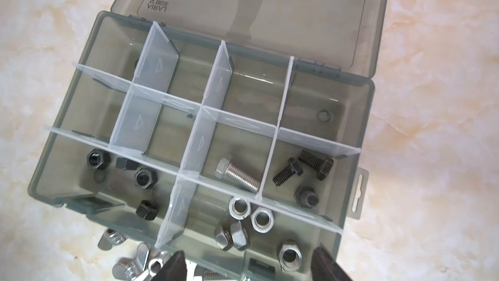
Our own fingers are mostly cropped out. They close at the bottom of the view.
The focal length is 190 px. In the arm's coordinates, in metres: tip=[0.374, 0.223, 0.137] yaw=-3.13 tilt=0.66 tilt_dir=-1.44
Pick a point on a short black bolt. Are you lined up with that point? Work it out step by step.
Short black bolt: at (293, 169)
Spot straight below the gripper: (261, 226)
Error right in the image: about 0.034 m
Error up in the image: about 0.056 m
Image right, in the arm's axes = (cos(yaw), sin(yaw)) = (cos(-3.13), sin(-3.13)) = (-1.000, -0.012)
Image up, in the arm's axes = (-sin(yaw), cos(yaw)) = (0.012, -1.000)
Move = error right * image right + error up * image up = 0.034 * (-1.000, -0.012) + 0.056 * (0.012, -1.000) = (-0.033, -0.056) m
Goal = tip + move = (0.374, 0.223) + (-0.033, -0.056) = (0.341, 0.167) m
Length of the move = sqrt((-0.033)^2 + (-0.056)^2) = 0.065 m
Lined up (within 0.02 m)? 0.065 >= 0.02, so no
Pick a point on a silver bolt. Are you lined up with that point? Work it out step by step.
Silver bolt: at (228, 173)
Spot straight below the gripper: (261, 226)
Error right in the image: about -0.035 m
Error up in the image: about 0.051 m
Image right, in the arm's axes = (cos(yaw), sin(yaw)) = (cos(-3.13), sin(-3.13)) = (-1.000, -0.012)
Image up, in the arm's axes = (-sin(yaw), cos(yaw)) = (0.012, -1.000)
Move = error right * image right + error up * image up = -0.035 * (-1.000, -0.012) + 0.051 * (0.012, -1.000) = (0.036, -0.051) m
Goal = tip + move = (0.374, 0.223) + (0.036, -0.051) = (0.410, 0.172) m
Length of the move = sqrt(0.036^2 + (-0.051)^2) = 0.062 m
Lined up (within 0.02 m)? 0.062 >= 0.02, so no
